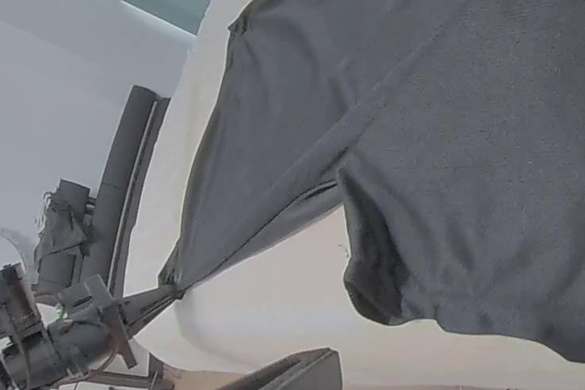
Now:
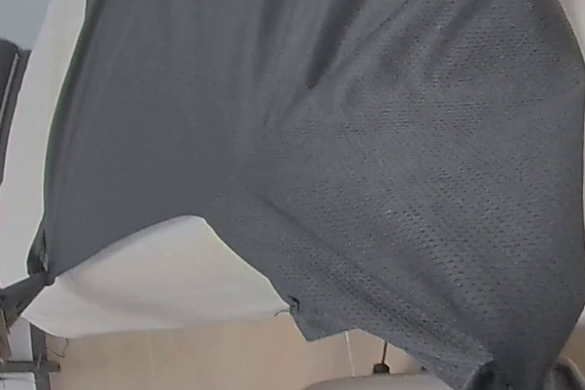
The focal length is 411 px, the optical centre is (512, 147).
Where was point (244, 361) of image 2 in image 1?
out of view
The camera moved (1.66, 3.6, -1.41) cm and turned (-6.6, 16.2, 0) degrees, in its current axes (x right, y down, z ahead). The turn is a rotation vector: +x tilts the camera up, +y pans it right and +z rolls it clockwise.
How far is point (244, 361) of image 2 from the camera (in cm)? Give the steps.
Same point in image 1: out of view, so can't triangulate
Depth ≈ 70.6 cm
